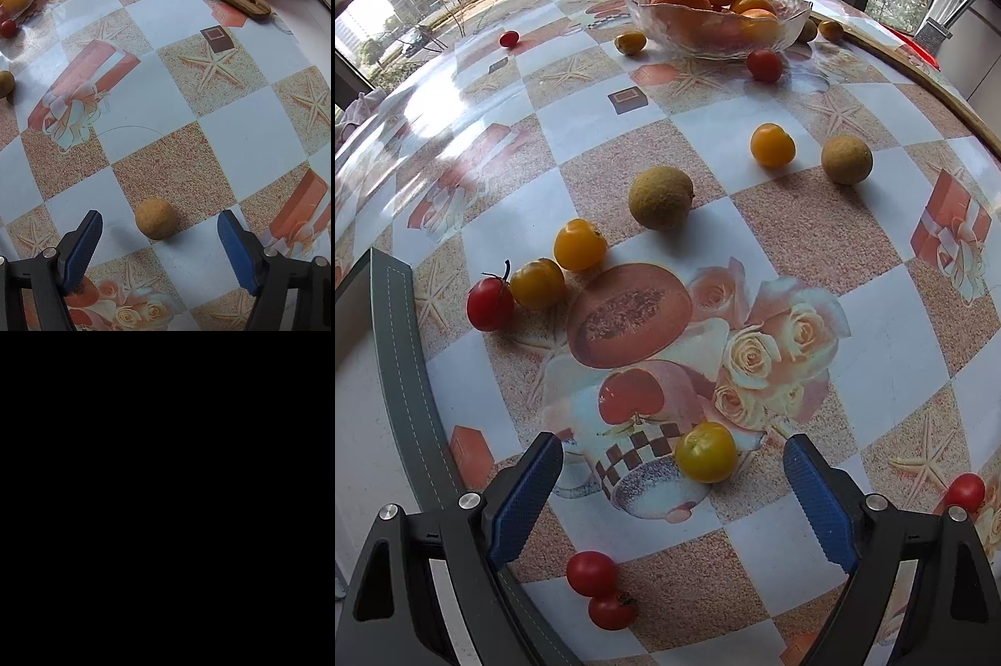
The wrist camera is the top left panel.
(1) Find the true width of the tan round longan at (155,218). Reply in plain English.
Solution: For the tan round longan at (155,218), the width is 1.0 inches.
